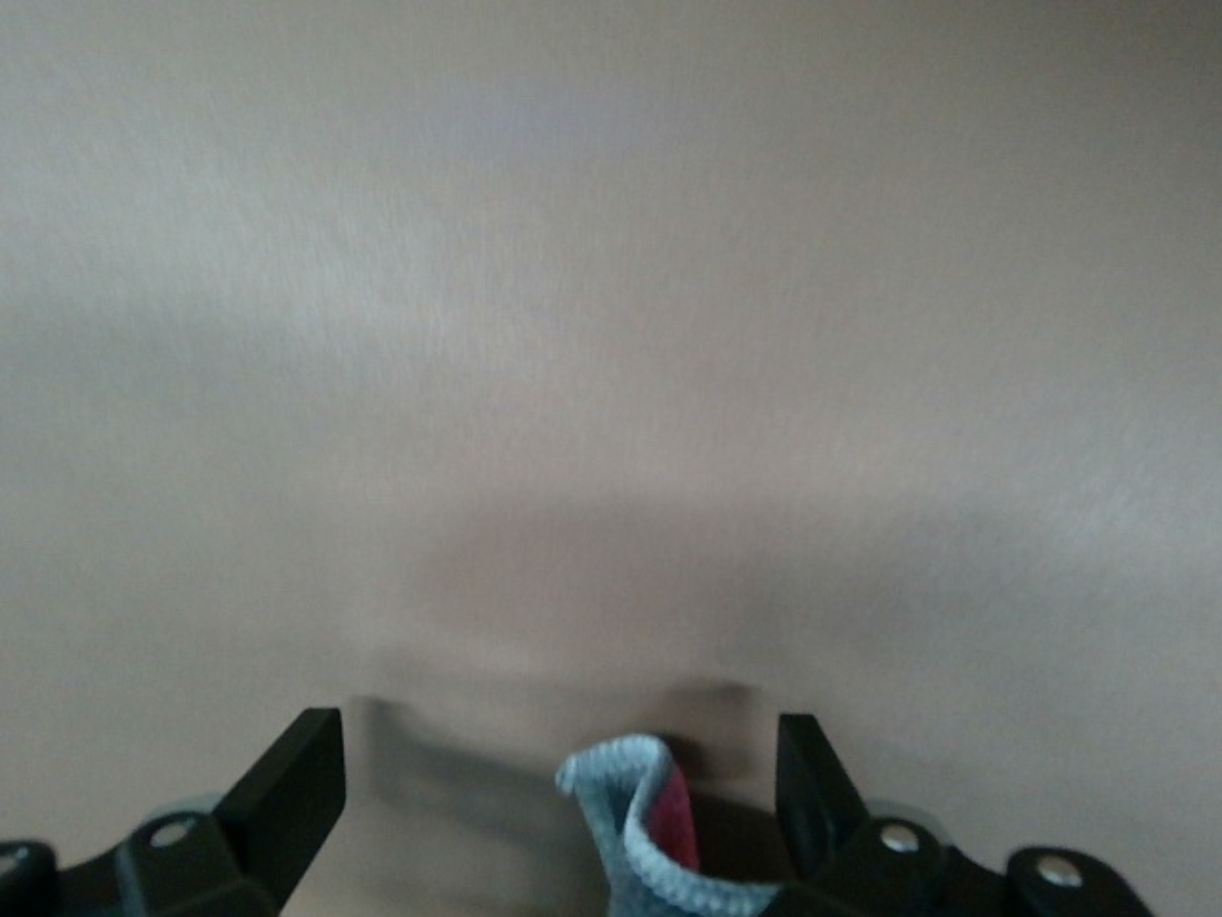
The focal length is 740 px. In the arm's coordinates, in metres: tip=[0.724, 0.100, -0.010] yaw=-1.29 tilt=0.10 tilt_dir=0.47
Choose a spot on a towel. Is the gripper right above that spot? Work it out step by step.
Towel: at (634, 849)
Going straight down, the gripper lands at: (567, 730)
Error right in the picture ≈ 0.015 m
Error up in the picture ≈ -0.007 m
Picture right, in the arm's axes = (cos(yaw), sin(yaw)) = (cos(-1.29), sin(-1.29)) = (0.277, -0.961)
Picture up, in the arm's axes = (-sin(yaw), cos(yaw)) = (0.961, 0.277)
Move = error right × picture right + error up × picture up = 0.015 × (0.277, -0.961) + (-0.007) × (0.961, 0.277) = (-0.003, -0.016) m
Goal = tip + move = (0.724, 0.100) + (-0.003, -0.016) = (0.721, 0.084) m
Length of the move = √((-0.003)² + (-0.016)²) = 0.016 m
Lined up (within 0.02 m)? 0.016 < 0.02, so yes
